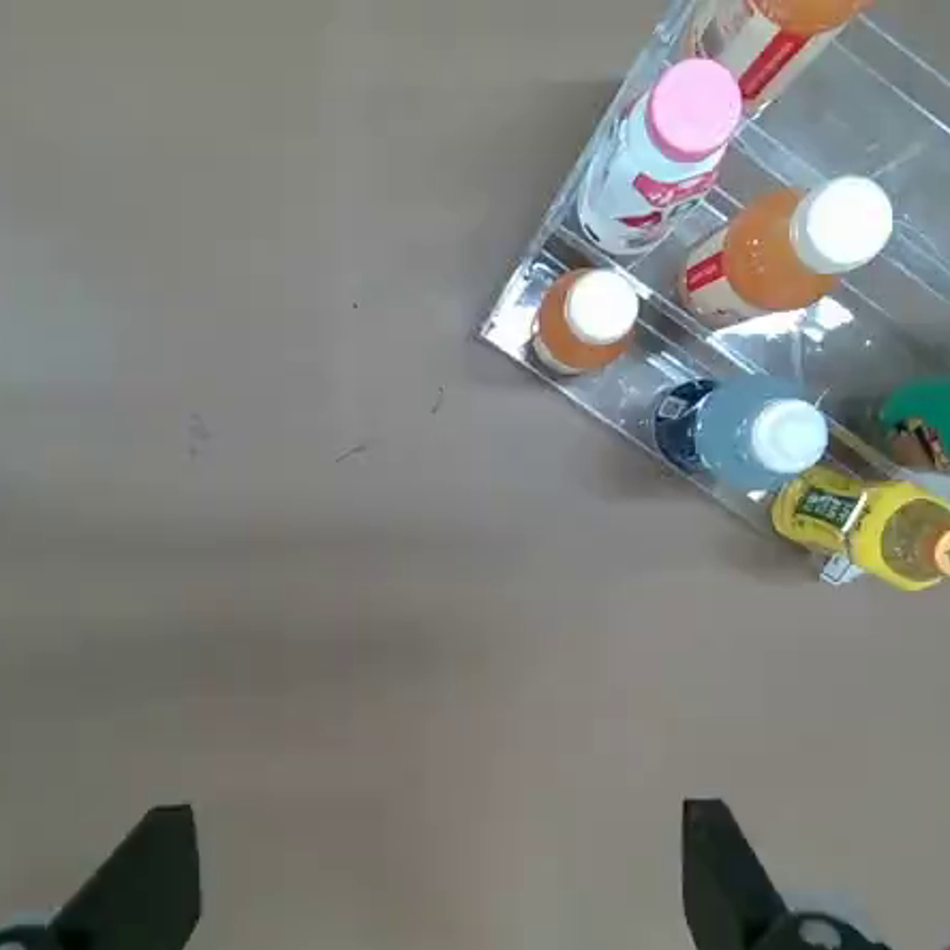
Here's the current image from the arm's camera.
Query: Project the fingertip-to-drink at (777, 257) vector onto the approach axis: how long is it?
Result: 10.2 in
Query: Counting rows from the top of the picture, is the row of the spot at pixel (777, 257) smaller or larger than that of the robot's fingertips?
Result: smaller
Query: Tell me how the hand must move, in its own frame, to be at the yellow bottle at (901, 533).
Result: right: 9.8 in, then up: 0.2 in, then forward: 13.3 in
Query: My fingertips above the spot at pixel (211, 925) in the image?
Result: yes
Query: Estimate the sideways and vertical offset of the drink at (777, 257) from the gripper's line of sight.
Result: right: 5.7 in, then up: 5.9 in
